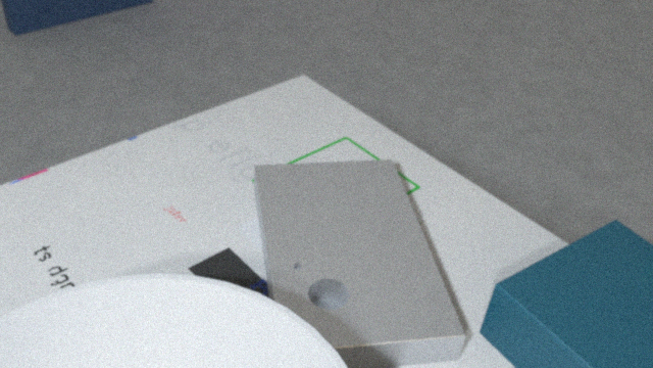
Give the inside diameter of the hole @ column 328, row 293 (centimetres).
2 cm.
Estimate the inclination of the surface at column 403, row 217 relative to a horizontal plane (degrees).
0°.
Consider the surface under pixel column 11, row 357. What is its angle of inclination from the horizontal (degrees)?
68°.
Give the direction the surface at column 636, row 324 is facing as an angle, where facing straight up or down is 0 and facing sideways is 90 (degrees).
0°.
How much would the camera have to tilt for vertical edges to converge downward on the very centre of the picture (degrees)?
52°.
